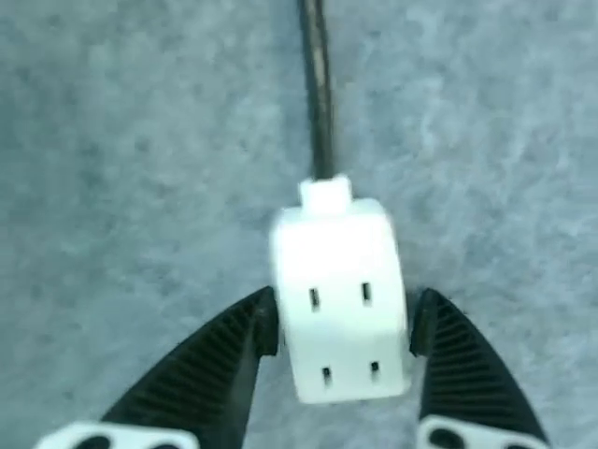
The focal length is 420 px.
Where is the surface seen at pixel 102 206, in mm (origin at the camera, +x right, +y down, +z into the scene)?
(-58, -5, 117)

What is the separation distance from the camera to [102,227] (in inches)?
4.71

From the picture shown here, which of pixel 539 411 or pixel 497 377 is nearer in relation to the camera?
pixel 497 377

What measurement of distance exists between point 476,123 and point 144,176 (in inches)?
3.37

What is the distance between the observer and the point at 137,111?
0.11 m

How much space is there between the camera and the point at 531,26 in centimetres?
9.3

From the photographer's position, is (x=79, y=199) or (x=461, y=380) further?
(x=79, y=199)

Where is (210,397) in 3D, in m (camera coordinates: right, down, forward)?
(-0.020, 0.035, 0.086)

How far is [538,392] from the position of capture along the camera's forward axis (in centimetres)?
12.5

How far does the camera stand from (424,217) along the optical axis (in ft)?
0.36

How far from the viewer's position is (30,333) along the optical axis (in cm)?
13.5

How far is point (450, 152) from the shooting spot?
0.10 m

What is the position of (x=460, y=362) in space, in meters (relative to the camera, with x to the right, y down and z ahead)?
(0.033, 0.030, 0.093)

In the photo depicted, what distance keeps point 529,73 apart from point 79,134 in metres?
0.11

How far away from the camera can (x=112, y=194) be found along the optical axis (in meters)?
0.12

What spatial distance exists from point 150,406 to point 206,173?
57 millimetres

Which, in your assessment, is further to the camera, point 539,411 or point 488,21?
point 539,411

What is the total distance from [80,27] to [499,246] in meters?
0.12

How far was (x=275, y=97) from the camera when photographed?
0.338 ft

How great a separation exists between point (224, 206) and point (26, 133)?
2.20 inches
